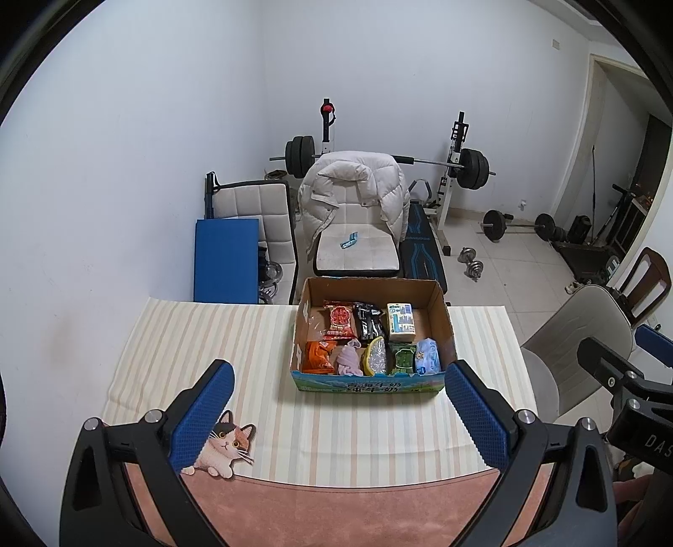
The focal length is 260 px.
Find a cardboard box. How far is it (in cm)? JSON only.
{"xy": [442, 312], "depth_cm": 56.4}
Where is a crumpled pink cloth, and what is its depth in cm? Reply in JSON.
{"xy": [350, 358], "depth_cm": 53.9}
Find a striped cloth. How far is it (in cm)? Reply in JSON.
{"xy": [189, 358], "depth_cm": 57.3}
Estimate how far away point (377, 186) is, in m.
1.273
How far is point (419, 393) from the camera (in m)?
0.519
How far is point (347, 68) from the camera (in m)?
1.358
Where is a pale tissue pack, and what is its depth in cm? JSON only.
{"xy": [401, 322], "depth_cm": 59.5}
